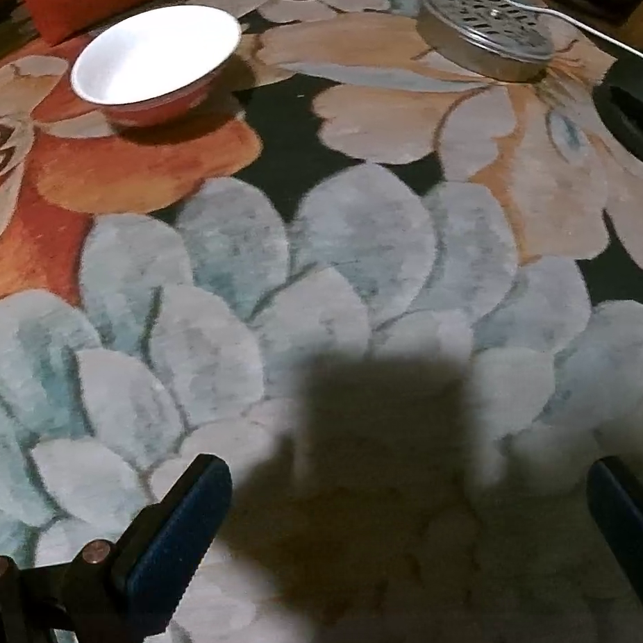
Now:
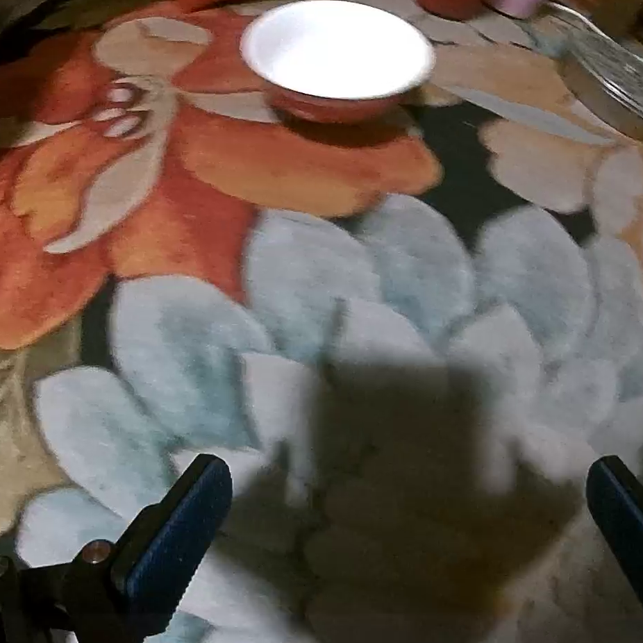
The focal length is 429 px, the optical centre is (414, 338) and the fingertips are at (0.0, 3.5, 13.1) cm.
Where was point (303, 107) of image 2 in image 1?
[125, 116]
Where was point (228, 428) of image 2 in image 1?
[69, 420]
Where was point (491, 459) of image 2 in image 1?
[313, 428]
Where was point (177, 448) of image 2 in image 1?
[33, 443]
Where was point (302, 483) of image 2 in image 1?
[132, 466]
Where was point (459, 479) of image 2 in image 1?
[279, 451]
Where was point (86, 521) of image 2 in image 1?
out of view
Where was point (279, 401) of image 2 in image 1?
[106, 390]
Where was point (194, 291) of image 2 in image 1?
[41, 302]
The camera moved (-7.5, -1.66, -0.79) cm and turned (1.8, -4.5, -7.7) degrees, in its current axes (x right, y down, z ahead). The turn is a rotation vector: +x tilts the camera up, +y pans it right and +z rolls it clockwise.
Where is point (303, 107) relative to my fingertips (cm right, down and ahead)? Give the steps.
Same point in image 1: (125, 116)
Lens distortion: too large to triangulate
Depth by eye ≈ 20.1 cm
Right of the camera ≈ -5.9 cm
Down from the camera ≈ -12.4 cm
Offset = (right, down, depth) - fingertips = (-5.9, -12.4, 20.1) - (0.0, 3.5, 13.1) = (-5.9, -15.9, 7.0) cm
If I closed now, would that point be between the fingertips? no
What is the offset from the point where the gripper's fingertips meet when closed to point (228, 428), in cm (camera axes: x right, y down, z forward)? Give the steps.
Same point in image 1: (69, 420)
Lens distortion: too large to triangulate
Depth by eye ≈ 17.2 cm
Right of the camera ≈ -8.1 cm
Down from the camera ≈ 4.0 cm
Offset = (right, down, depth) - fingertips = (-8.1, 4.0, 17.2) - (0.0, 3.5, 13.1) = (-8.1, 0.5, 4.1) cm
If I closed now, would that point be between the fingertips? no
